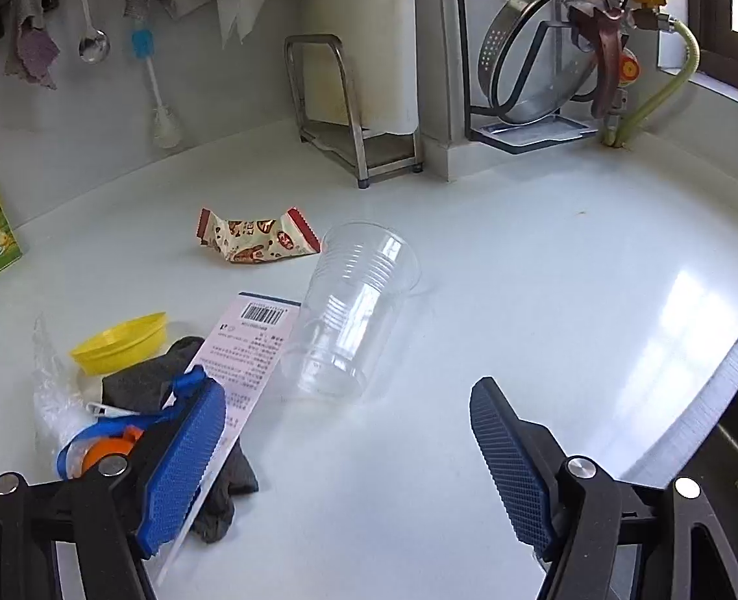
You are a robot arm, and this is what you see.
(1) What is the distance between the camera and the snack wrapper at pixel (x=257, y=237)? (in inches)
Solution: 13.6
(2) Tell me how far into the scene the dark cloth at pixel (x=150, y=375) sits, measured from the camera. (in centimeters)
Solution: 22.1
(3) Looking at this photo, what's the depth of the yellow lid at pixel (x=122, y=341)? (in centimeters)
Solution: 22.0
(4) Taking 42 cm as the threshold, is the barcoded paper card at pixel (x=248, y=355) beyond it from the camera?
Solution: no
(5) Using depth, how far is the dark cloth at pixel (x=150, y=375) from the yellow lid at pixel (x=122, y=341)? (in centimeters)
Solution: 2.9
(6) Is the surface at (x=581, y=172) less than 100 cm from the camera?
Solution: yes
